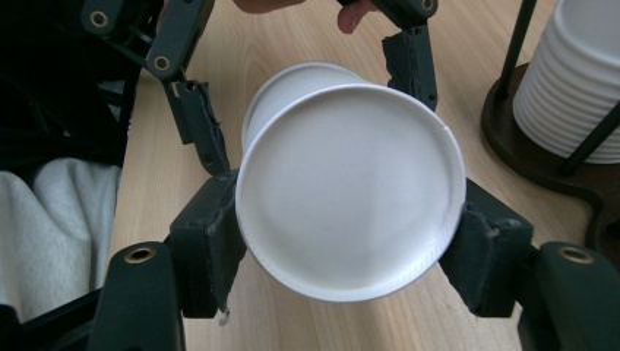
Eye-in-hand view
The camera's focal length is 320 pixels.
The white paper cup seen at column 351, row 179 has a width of 0.052m.
